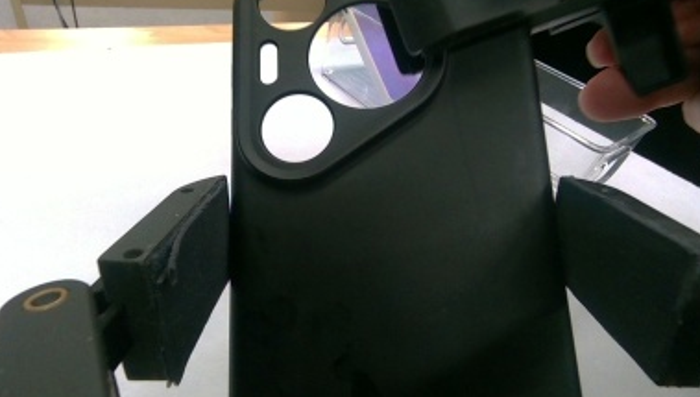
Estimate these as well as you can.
lens-to-point at (361, 242) distance - 82 millimeters
the point at (87, 54) distance from lens - 327 millimeters
the point at (106, 65) depth value - 319 millimeters
